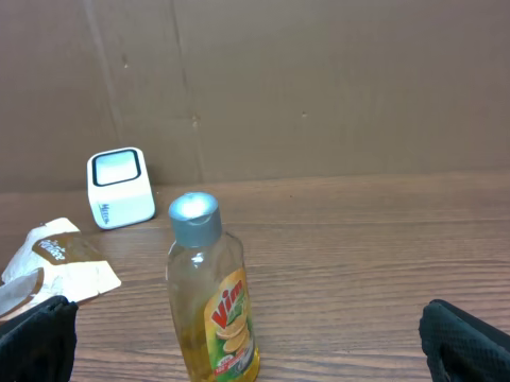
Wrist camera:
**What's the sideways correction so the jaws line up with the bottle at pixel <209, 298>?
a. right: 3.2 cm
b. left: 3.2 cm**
b. left: 3.2 cm

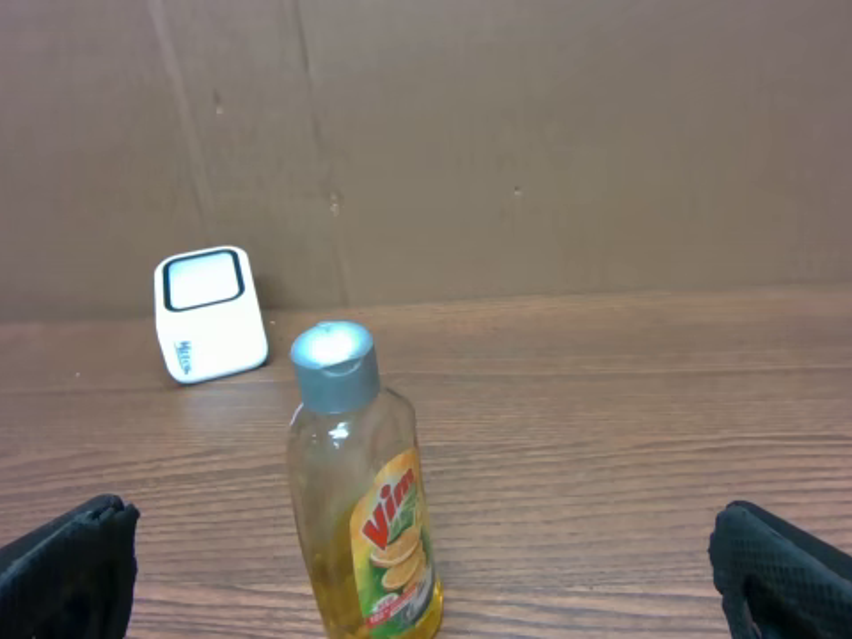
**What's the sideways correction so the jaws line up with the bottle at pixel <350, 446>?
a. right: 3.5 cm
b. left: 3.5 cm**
b. left: 3.5 cm

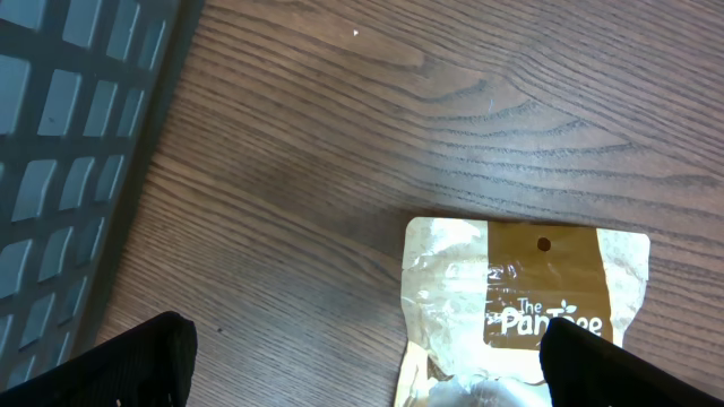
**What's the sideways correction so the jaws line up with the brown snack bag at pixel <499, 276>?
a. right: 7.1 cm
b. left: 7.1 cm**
a. right: 7.1 cm

